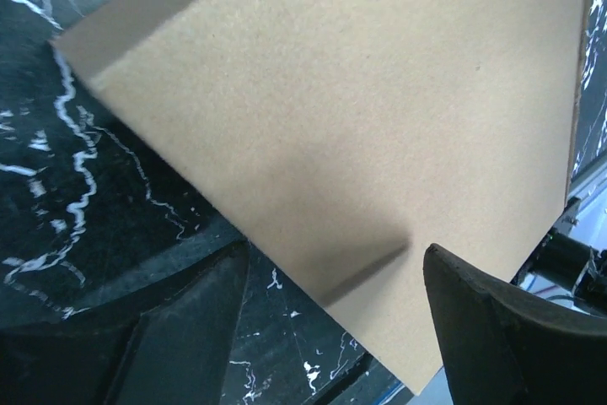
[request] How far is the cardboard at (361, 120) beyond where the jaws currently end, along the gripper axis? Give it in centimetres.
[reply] 0.9
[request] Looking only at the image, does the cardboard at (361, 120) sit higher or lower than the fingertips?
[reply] higher
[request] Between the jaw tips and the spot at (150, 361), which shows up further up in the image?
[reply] the jaw tips
